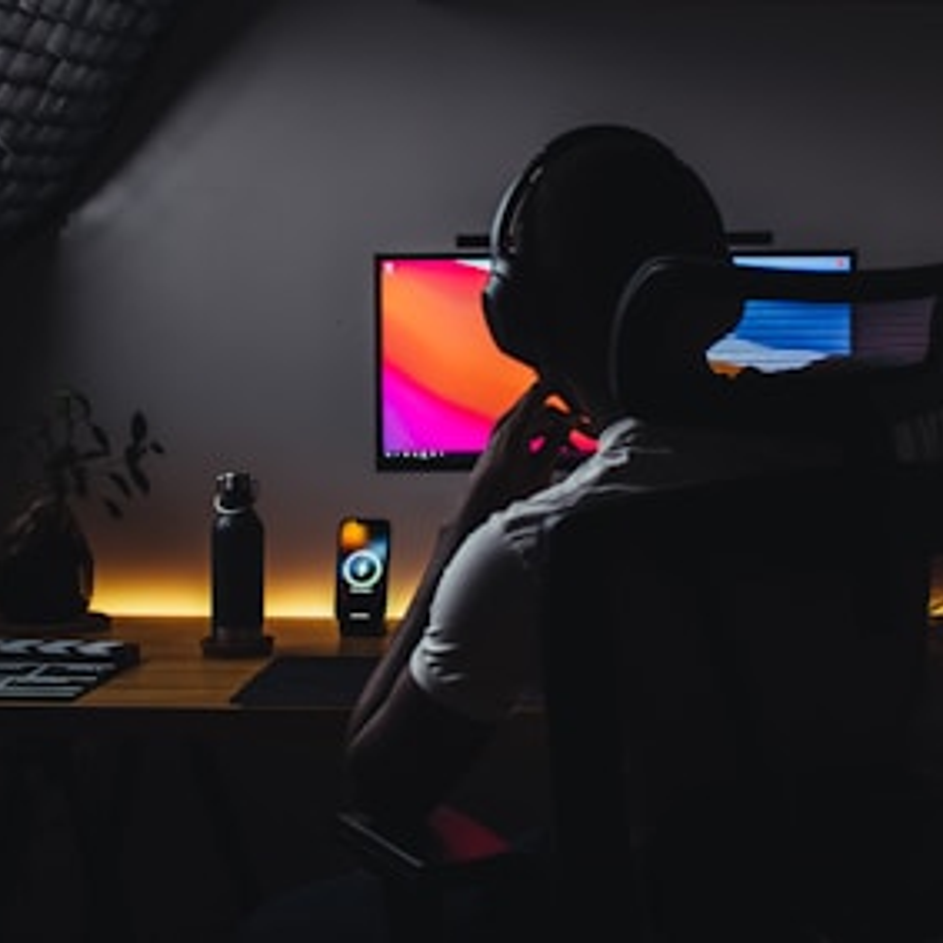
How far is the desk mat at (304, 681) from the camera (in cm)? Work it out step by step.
Edges: (231, 701), (376, 657)
Physical size ≈ 23.1 cm
Apparent size = √((376 - 231)² + (701 - 657)²) = 152 px
Focal length ≈ 1720 px
Distance from the camera = focal length × physical size / apparent size = 1720 × 23.1 / 152 = 261.4 cm
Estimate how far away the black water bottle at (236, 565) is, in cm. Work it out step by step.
Edges: (237, 471), (236, 658)
Physical size ≈ 31.8 cm
Apparent size = √((237 - 236)² + (658 - 471)²) = 187 px
Distance from the camera = focal length × physical size / apparent size = 1720 × 31.8 / 187 = 292.5 cm
